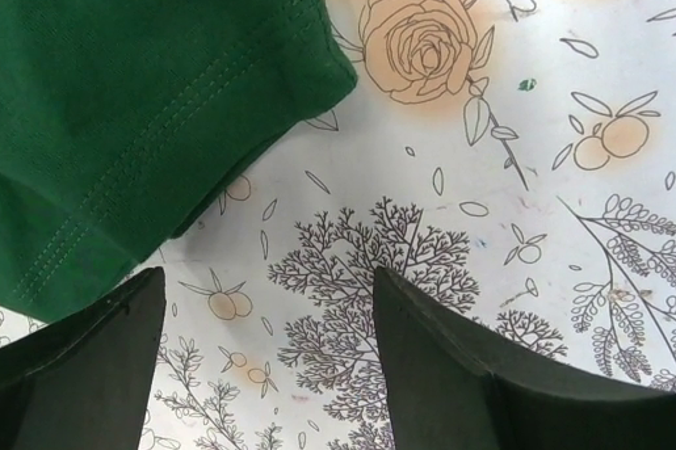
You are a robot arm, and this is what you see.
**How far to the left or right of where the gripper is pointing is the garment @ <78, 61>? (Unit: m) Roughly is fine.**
left 0.04

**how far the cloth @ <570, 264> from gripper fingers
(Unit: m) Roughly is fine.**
0.08

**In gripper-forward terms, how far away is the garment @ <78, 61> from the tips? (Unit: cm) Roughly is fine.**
2

